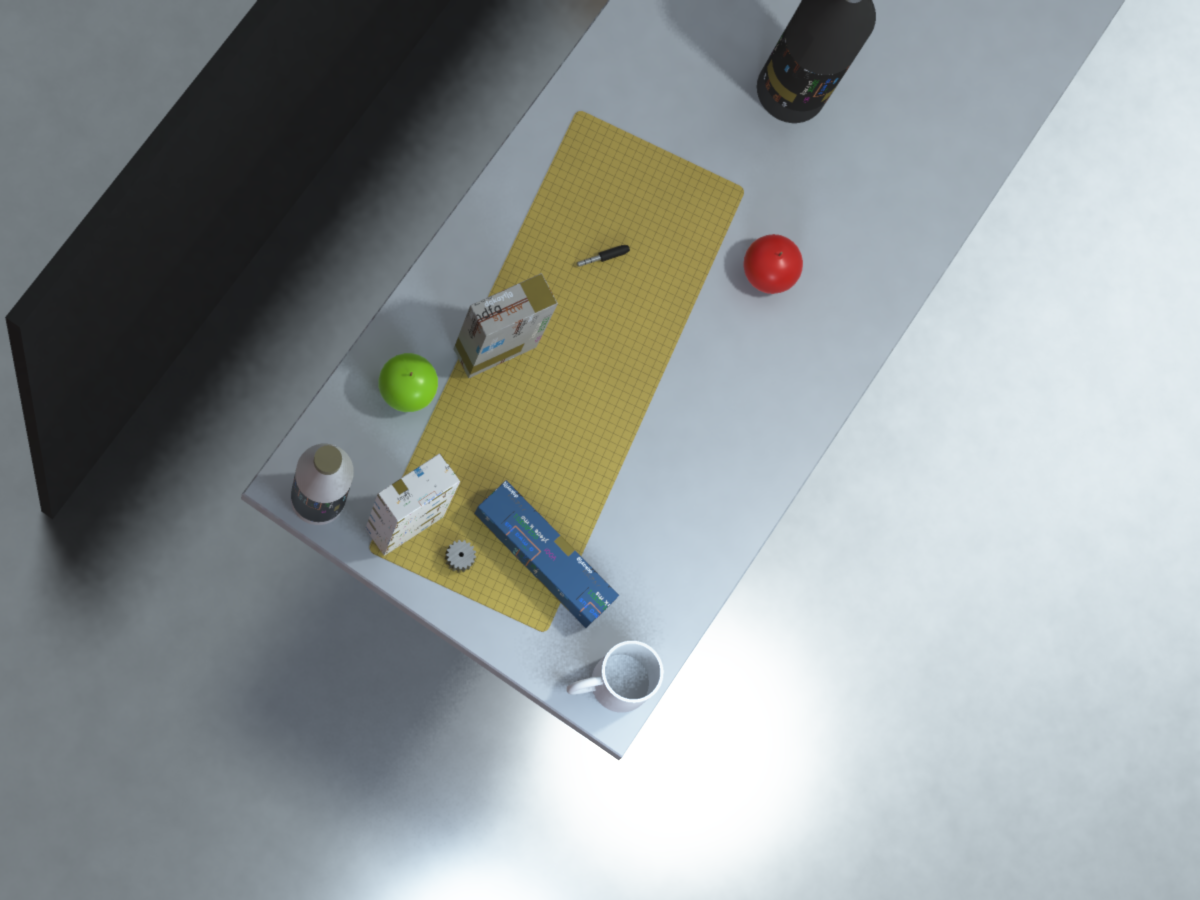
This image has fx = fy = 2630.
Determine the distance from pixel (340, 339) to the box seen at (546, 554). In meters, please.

1.05 m or so.

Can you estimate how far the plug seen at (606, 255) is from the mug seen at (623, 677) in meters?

The distance is about 0.50 m.

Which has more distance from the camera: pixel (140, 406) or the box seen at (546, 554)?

The more distant is pixel (140, 406).

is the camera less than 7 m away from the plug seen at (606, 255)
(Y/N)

Y.

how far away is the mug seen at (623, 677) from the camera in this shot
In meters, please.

3.01 m.

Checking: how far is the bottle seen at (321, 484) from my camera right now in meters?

Roughly 2.85 m from the viewpoint.

